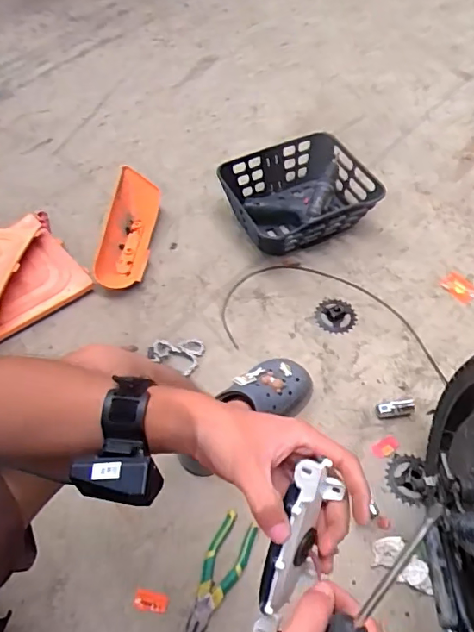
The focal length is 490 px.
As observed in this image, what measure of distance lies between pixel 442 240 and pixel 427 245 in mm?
44

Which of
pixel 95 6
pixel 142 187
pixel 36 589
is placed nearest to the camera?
pixel 36 589

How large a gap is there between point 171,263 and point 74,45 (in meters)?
1.10

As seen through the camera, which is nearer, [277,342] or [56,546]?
[56,546]

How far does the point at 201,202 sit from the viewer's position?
1272 mm

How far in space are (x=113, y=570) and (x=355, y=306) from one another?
67.4cm

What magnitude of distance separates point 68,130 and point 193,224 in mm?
546

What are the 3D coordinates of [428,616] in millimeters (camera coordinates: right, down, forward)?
(291, 456, 748)

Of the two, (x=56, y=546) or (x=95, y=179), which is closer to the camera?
(x=56, y=546)

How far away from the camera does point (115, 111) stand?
4.734 feet

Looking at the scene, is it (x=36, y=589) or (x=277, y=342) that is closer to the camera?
(x=36, y=589)

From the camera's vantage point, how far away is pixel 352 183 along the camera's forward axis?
3.929 feet

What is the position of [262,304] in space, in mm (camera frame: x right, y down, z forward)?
(55, -24, 1071)

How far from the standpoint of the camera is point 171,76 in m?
1.56

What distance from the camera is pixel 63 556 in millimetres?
791

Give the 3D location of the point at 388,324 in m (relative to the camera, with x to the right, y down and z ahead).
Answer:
(0.315, 0.018, 1.029)

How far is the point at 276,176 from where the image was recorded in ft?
4.04

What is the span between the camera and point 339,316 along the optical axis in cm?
104.4

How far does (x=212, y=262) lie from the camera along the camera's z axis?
3.668ft

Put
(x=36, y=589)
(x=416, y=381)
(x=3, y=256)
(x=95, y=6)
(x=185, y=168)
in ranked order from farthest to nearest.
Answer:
(x=95, y=6), (x=185, y=168), (x=3, y=256), (x=416, y=381), (x=36, y=589)

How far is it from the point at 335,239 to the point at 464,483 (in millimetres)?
659

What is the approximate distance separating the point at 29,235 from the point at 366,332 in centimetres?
77.2

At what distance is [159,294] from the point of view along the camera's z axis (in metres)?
1.10
